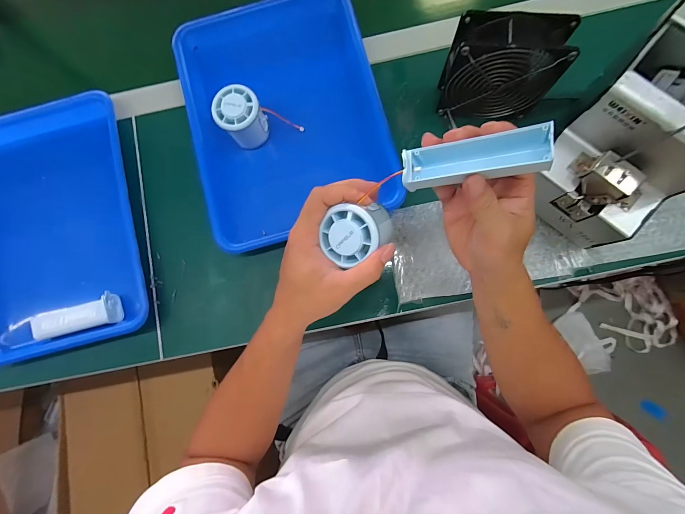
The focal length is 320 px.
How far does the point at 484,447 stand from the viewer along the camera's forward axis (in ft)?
0.945

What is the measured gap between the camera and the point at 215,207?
415mm

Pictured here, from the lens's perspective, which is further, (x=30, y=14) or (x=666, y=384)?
(x=666, y=384)

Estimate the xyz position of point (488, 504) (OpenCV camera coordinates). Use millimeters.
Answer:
(103, 175, 217)

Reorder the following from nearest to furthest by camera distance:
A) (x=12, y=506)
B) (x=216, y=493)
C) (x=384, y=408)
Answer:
1. (x=216, y=493)
2. (x=384, y=408)
3. (x=12, y=506)

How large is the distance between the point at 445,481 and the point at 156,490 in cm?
25.9

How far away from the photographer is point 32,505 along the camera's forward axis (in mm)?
918

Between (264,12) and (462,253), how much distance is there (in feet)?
1.443

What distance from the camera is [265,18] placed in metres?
0.466

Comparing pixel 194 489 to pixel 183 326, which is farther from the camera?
pixel 183 326

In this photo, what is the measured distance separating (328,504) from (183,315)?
0.301m

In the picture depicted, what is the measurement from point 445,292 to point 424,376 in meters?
0.126

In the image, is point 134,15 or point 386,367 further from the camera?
point 134,15

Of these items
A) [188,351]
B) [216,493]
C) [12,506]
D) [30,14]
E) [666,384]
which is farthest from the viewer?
[666,384]

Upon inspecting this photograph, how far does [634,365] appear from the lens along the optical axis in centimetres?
109.9

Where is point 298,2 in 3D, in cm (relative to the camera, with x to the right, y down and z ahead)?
(-6.2, -35.5, 45.6)

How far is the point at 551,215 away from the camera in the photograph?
1.256ft

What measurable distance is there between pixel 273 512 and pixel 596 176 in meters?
0.415

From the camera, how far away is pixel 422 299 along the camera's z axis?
1.327 ft

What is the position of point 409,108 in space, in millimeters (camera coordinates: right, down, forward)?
(93, -204, 444)

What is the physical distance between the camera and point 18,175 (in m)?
0.490

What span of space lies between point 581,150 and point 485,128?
0.192m

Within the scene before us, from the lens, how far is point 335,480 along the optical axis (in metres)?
0.248
